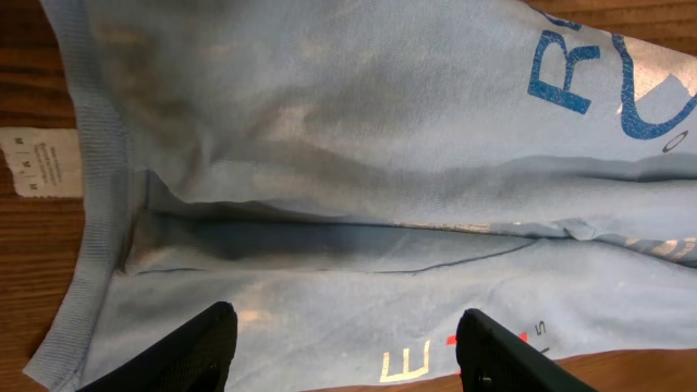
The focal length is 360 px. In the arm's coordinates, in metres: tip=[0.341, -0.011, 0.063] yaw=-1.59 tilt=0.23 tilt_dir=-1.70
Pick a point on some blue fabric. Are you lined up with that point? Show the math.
Blue fabric: pixel (359, 163)
Where the gripper would land: (314, 210)
Error right in the picture: about 0.019 m
Error up in the picture: about 0.020 m
Picture right, in the arm's axes = (cos(yaw), sin(yaw)) = (cos(-1.59), sin(-1.59)) = (-0.019, -1.000)
Picture up, in the arm's axes = (-sin(yaw), cos(yaw)) = (1.000, -0.019)
Move = error right * picture right + error up * picture up = 0.019 * (-0.019, -1.000) + 0.020 * (1.000, -0.019) = (0.020, -0.019) m
Goal = tip + move = (0.341, -0.011) + (0.020, -0.019) = (0.361, -0.030) m
Length of the move = sqrt(0.020^2 + (-0.019)^2) = 0.028 m
Lined up (within 0.02 m)? 0.028 >= 0.02, so no
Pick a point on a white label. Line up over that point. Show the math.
White label: pixel (39, 161)
Where the gripper would land: (314, 210)
Error right in the picture: about -0.098 m
Error up in the picture: about 0.025 m
Picture right, in the arm's axes = (cos(yaw), sin(yaw)) = (cos(-1.59), sin(-1.59)) = (-0.019, -1.000)
Picture up, in the arm's axes = (-sin(yaw), cos(yaw)) = (1.000, -0.019)
Move = error right * picture right + error up * picture up = -0.098 * (-0.019, -1.000) + 0.025 * (1.000, -0.019) = (0.027, 0.098) m
Goal = tip + move = (0.341, -0.011) + (0.027, 0.098) = (0.368, 0.087) m
Length of the move = sqrt(0.027^2 + 0.098^2) = 0.102 m
Lined up already (within 0.02 m)? 0.102 >= 0.02, so no
